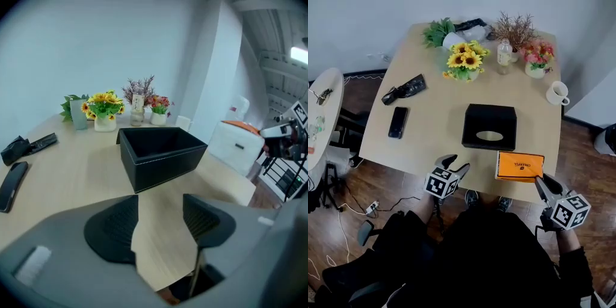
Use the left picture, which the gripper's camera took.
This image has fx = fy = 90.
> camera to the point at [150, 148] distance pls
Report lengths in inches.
11.2in.
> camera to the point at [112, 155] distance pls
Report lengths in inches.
10.6in.
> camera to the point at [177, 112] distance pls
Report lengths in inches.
39.6in.
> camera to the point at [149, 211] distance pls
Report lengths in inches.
6.1in.
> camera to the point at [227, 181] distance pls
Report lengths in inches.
9.5in.
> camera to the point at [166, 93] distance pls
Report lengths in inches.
32.8in.
